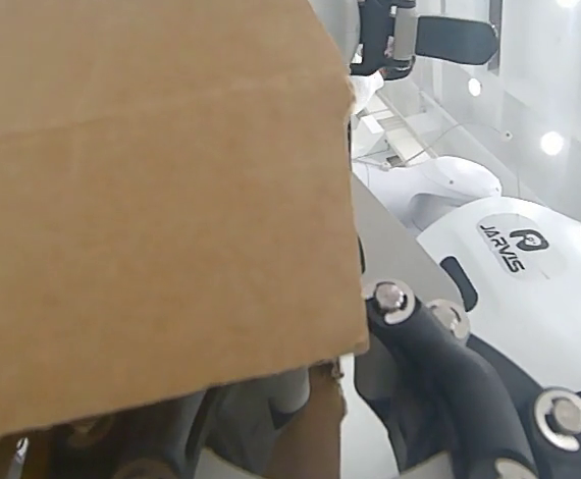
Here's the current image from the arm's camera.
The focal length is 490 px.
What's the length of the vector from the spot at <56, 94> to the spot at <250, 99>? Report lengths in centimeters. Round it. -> Approx. 3 centimeters
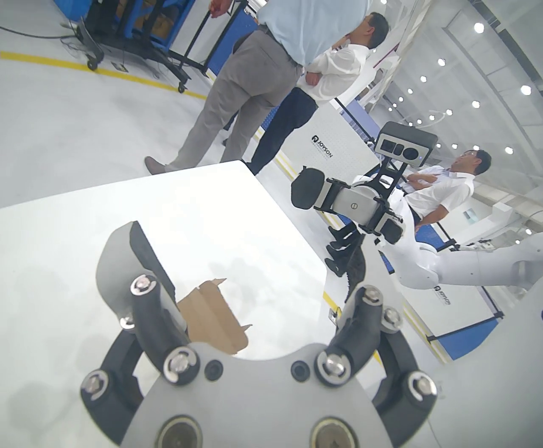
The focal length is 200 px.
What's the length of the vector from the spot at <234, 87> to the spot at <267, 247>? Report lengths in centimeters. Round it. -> Approx. 82 centimeters
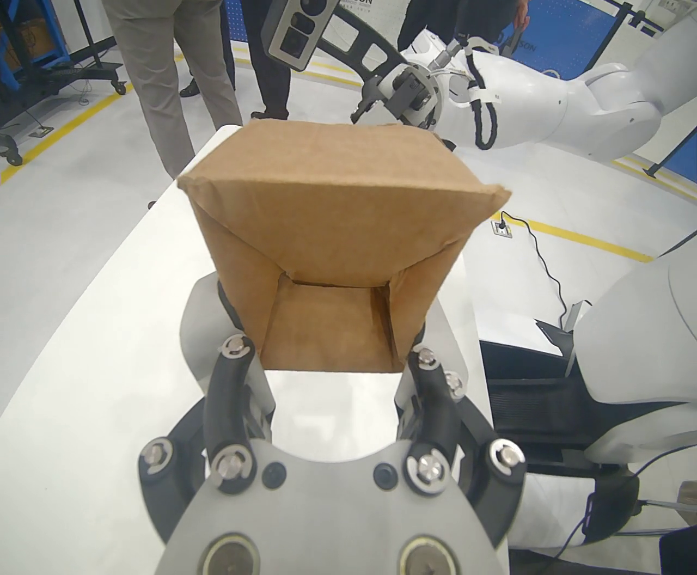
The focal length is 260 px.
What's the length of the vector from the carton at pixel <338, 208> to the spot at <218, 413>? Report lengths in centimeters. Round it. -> Approx. 6 centimeters
